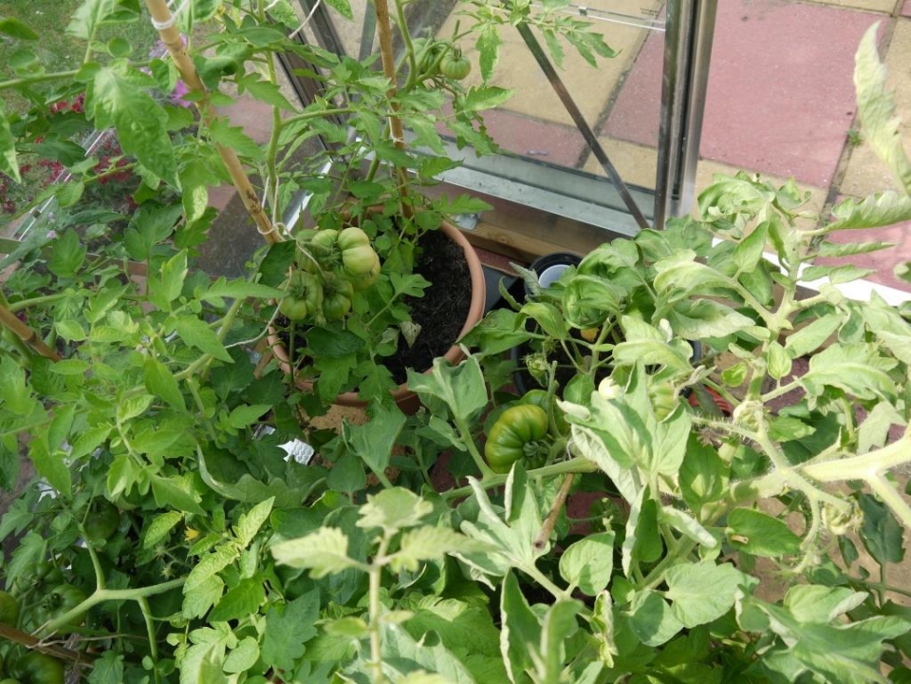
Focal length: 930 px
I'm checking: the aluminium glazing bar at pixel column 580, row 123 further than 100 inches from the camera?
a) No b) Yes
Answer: a) No
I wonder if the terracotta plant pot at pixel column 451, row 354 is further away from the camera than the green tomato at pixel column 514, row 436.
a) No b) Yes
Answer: b) Yes
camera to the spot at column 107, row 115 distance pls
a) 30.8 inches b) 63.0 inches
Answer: a) 30.8 inches
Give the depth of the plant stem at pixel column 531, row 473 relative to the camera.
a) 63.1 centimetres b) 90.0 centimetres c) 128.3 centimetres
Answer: b) 90.0 centimetres
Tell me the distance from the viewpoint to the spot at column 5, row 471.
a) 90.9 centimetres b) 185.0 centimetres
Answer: a) 90.9 centimetres
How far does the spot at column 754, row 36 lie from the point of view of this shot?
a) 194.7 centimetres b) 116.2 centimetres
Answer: a) 194.7 centimetres
